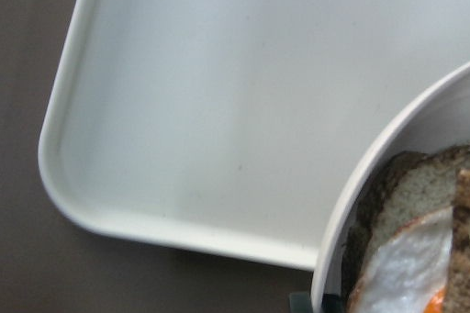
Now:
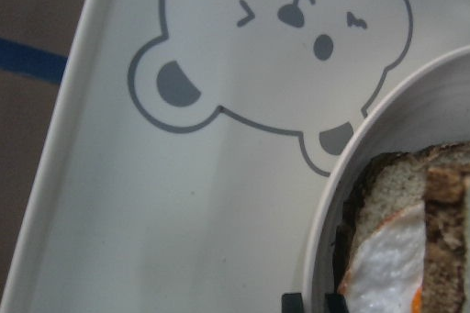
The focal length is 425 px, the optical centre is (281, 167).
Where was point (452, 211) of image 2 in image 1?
moved
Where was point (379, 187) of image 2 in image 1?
moved
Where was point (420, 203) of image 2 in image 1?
moved
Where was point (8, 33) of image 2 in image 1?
out of view
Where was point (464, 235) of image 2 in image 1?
moved
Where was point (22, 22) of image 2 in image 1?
out of view
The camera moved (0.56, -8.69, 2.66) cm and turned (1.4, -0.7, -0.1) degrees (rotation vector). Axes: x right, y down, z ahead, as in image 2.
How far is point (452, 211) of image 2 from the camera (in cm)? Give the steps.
Match in image 1: it moved, so can't triangulate
Depth by eye ≈ 15.4 cm
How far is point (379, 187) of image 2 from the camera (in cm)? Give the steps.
Match in image 1: it moved, so can't triangulate
Depth by eye ≈ 17.5 cm
